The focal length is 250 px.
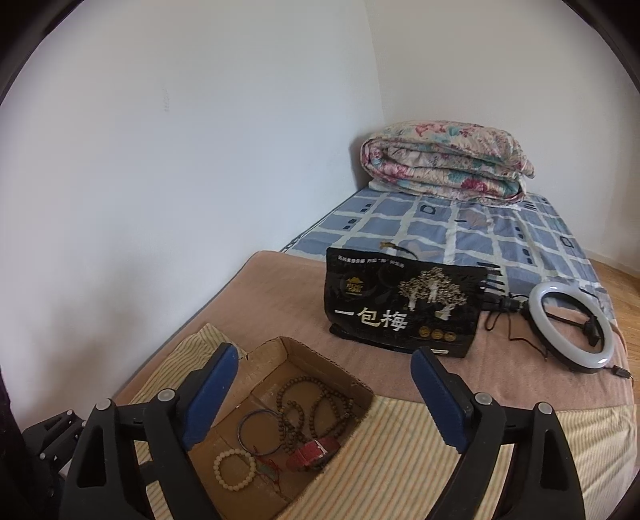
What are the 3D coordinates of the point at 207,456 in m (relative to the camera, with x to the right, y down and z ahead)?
(-0.155, 0.242, 0.242)

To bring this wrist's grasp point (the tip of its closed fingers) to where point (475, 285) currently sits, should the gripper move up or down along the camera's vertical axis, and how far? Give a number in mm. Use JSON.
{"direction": "up", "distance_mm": 27}

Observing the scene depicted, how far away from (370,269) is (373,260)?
1.4cm

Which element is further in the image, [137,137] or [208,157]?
[208,157]

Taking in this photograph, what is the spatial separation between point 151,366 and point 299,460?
361 mm

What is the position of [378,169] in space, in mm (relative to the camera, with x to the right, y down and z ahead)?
(238, -458, 954)

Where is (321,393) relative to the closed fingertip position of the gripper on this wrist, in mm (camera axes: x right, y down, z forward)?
(-2, 123, 184)

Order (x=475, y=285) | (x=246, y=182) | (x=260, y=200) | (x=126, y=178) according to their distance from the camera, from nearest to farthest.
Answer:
(x=475, y=285) → (x=126, y=178) → (x=246, y=182) → (x=260, y=200)

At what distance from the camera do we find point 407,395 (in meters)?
0.30

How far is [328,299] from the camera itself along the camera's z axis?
0.38 meters

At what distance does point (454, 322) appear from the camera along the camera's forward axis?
0.31 m

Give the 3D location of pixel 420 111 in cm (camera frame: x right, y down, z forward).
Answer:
(56.0, -94.7, 108.8)

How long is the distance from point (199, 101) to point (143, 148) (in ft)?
0.53

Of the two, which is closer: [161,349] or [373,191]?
[161,349]

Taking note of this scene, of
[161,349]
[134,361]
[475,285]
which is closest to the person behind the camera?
[475,285]

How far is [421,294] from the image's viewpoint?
32.1 cm

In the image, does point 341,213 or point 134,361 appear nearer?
point 134,361

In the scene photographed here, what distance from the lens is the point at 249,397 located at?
1.058ft

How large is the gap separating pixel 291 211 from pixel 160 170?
1.418 feet

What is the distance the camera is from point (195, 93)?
0.35 m

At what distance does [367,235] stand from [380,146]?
464 mm

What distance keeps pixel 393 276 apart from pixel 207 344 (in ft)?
1.14

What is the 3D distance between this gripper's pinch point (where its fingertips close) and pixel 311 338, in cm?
29.4

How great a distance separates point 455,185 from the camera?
0.85m

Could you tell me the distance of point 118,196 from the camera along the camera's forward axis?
300mm

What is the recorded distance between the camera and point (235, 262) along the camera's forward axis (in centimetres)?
58.8

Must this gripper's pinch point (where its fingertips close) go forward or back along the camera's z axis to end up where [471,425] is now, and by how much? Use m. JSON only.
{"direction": "back", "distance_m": 0.069}
